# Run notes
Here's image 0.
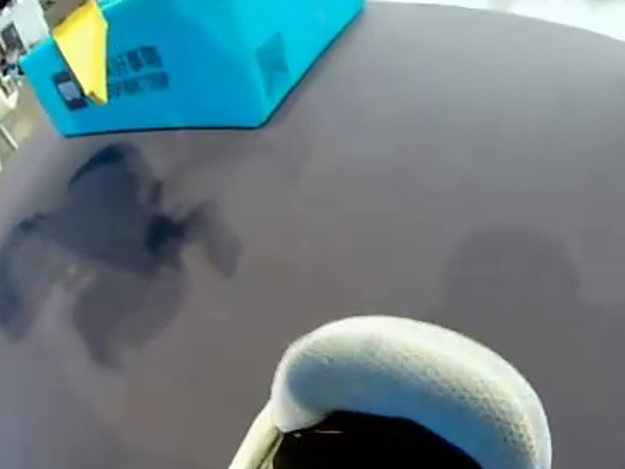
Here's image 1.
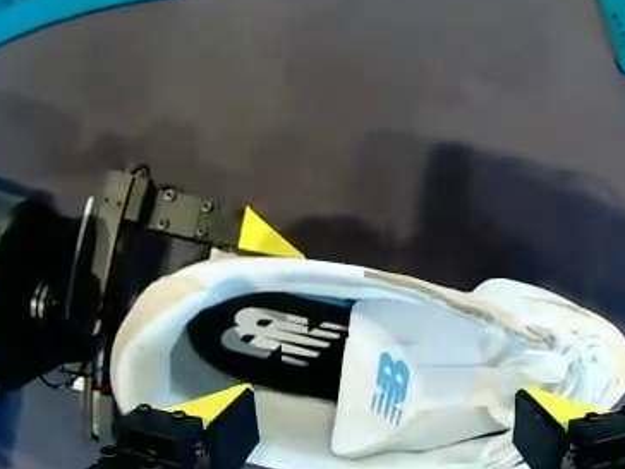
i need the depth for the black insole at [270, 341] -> About 16.9 cm
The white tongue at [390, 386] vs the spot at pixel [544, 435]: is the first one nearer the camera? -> No
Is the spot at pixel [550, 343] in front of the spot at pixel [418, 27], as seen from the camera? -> Yes
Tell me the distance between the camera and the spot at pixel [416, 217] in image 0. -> About 20.0 cm
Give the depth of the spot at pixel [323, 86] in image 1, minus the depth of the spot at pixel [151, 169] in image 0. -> -7.3 cm
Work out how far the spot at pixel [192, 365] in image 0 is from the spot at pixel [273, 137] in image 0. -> About 17.6 cm
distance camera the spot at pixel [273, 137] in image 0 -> About 27.6 cm
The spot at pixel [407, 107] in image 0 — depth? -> About 26.6 cm
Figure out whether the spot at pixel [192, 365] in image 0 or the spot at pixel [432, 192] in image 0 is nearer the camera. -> The spot at pixel [192, 365] in image 0
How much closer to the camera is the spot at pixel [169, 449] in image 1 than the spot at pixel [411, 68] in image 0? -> 23.7 cm
